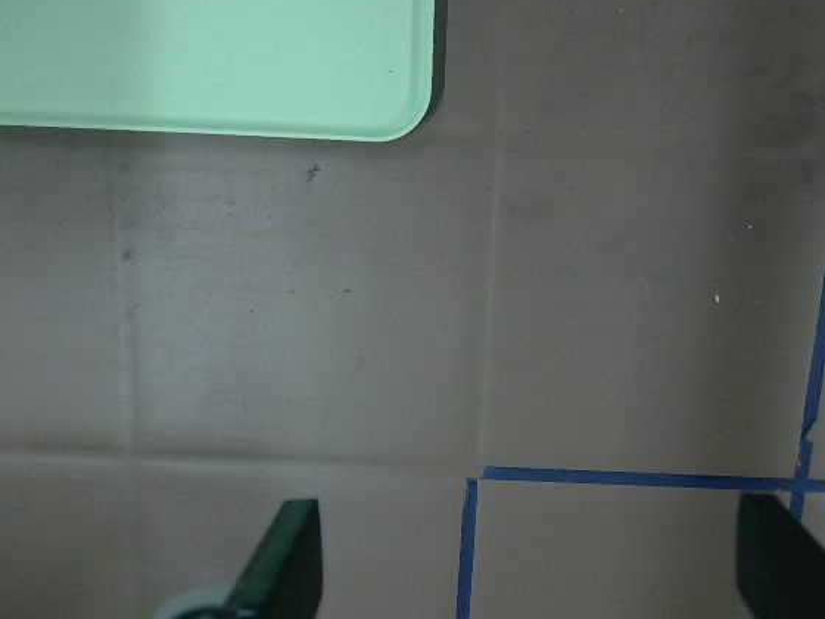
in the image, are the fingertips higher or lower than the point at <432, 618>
higher
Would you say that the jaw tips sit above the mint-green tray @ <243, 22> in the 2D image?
no
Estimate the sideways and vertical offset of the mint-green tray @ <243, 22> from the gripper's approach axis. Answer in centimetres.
left by 16.0, up by 18.3
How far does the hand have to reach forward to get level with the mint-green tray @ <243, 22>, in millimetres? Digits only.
289
